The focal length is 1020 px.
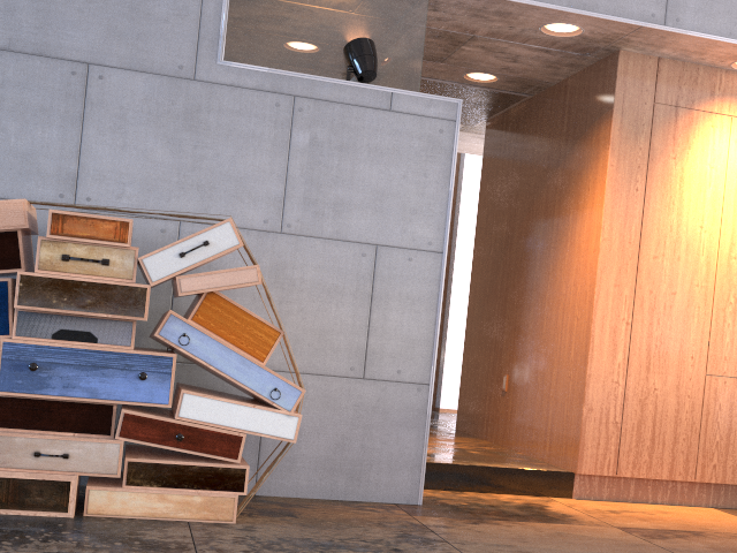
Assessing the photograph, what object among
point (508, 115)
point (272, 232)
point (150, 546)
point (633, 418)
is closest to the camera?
point (150, 546)

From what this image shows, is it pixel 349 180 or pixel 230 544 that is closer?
pixel 230 544

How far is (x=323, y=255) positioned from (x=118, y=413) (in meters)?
1.28

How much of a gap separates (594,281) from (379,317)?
155cm

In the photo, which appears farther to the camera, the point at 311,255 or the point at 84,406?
the point at 311,255

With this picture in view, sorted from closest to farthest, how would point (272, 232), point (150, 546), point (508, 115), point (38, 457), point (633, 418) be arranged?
point (150, 546)
point (38, 457)
point (272, 232)
point (633, 418)
point (508, 115)

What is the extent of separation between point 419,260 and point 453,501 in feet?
4.39

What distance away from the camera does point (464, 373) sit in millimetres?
8261

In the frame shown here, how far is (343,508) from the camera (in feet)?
16.3

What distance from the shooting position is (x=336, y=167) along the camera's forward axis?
5.26 meters

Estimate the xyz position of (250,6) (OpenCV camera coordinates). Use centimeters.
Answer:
(-60, -137, 530)

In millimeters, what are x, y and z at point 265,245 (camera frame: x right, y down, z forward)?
(-518, -151, 5167)

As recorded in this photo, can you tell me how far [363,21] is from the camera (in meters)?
5.43

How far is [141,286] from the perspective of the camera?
426 cm

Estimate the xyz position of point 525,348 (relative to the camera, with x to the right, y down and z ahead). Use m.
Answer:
(1.09, 0.50, 7.05)

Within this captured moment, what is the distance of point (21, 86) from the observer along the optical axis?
16.2ft

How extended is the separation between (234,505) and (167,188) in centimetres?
164

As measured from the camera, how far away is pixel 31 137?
4.94 m

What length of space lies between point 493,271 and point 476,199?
2.69 m

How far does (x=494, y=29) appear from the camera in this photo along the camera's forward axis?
238 inches

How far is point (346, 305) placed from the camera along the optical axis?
525cm

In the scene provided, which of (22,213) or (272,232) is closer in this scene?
(22,213)

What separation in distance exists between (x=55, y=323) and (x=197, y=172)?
1.19 m
